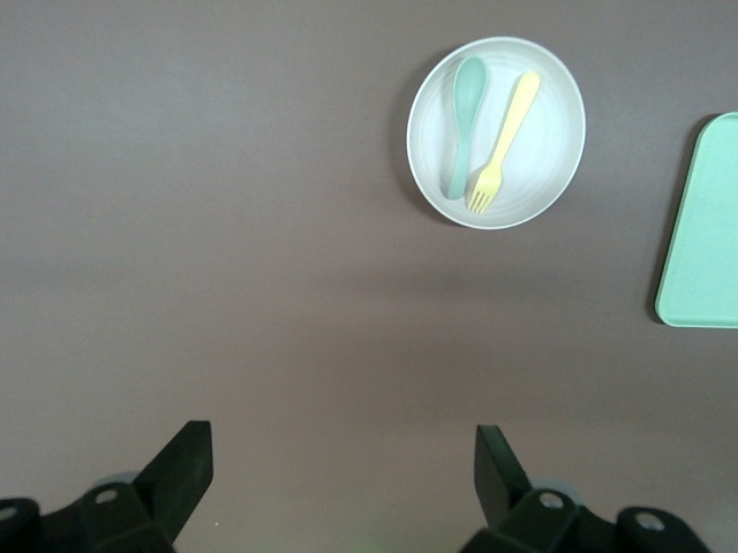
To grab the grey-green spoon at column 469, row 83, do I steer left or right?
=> right
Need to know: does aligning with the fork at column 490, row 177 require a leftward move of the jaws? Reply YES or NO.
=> NO
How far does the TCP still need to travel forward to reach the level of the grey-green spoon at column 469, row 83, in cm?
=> 32.8 centimeters
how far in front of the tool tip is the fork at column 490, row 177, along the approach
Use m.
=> 0.355 meters
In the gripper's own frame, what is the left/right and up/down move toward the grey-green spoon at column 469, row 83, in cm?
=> 11.2 centimeters right and 24.4 centimeters up
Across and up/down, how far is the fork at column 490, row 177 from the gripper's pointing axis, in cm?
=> 14.3 centimeters right and 14.9 centimeters up
